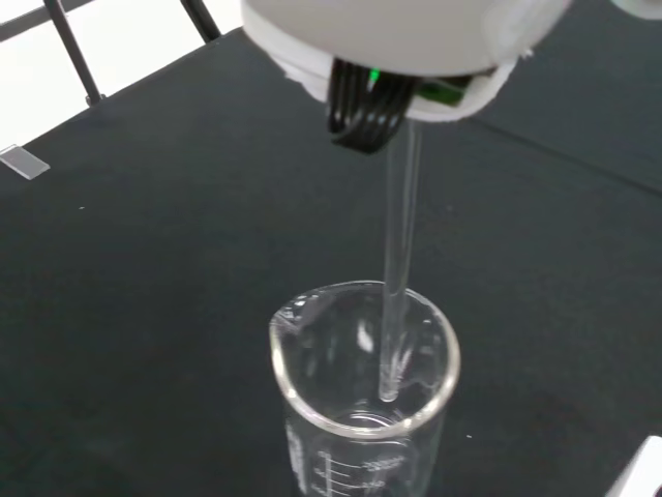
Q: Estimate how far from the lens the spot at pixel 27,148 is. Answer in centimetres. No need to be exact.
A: 49 cm from the camera.
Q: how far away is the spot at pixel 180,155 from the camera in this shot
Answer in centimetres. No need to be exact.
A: Depth: 47 cm.
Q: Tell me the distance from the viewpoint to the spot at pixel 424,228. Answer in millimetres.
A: 410 mm or so.
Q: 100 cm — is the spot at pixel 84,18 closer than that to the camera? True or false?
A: false
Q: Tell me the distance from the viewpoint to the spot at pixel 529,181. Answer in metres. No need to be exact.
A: The camera is 0.44 m from the spot at pixel 529,181.
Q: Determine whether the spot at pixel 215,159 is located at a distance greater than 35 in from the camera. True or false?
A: false
